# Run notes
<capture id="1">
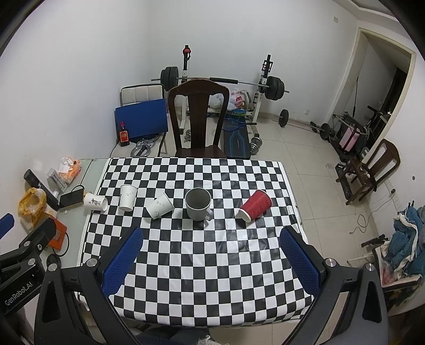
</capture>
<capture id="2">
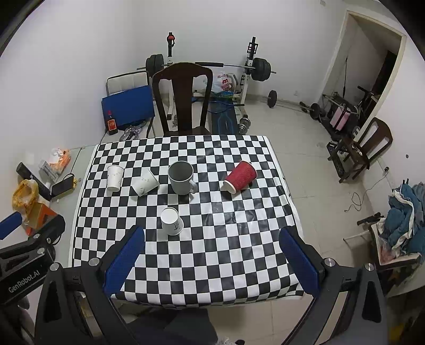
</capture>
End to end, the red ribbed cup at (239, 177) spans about 11.6 cm.
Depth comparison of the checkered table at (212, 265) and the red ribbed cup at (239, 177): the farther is the red ribbed cup.
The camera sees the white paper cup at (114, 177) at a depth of 51.0 cm.
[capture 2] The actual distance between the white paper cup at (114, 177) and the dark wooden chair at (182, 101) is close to 74.0 cm.
